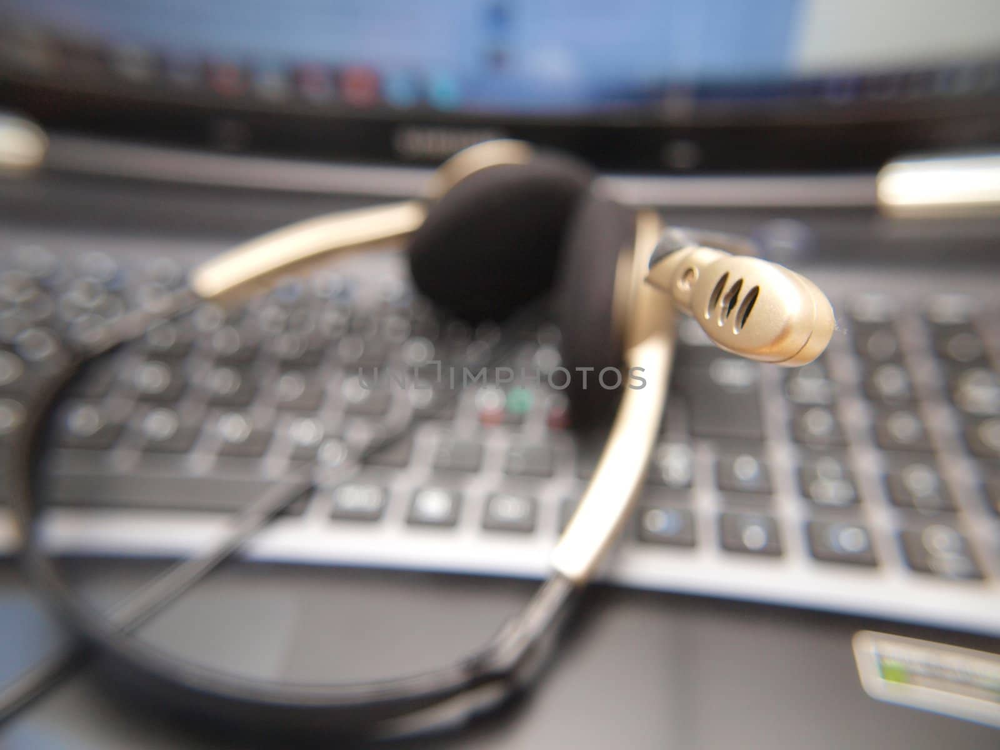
Please tell me whether the headset earpiece @ column 497, row 236 or the headset microphone is farther from the camera.
A. the headset earpiece
B. the headset microphone
-> A. the headset earpiece
Report the longest visible dimension of the black ear cushion @ column 592, row 303.
A. 10.9 centimetres
B. 5.1 centimetres
-> B. 5.1 centimetres
What's the headset microphone's width?
-> 1.4 centimetres
Please estimate how far the headset earpiece @ column 497, row 236 lies from the headset microphone @ column 742, row 298.
A. 20.1 centimetres
B. 9.5 centimetres
-> B. 9.5 centimetres
